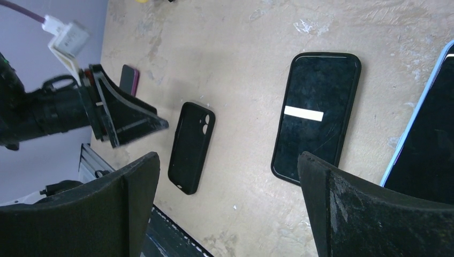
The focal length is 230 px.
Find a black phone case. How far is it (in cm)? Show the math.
Pixel: (191, 141)
Endpoints: (179, 187), (200, 106)
Size in pixels = sqrt((200 - 179)^2 + (187 - 106)^2) = 84 px
True size ≈ 15.3 cm
Depth = focal length * true size / size in pixels = 230 * 15.3 / 84 = 41.9 cm
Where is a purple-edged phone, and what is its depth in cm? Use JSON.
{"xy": [129, 72], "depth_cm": 53.3}
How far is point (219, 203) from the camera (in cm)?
36.2
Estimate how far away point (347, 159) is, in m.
0.24
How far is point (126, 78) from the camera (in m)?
0.54
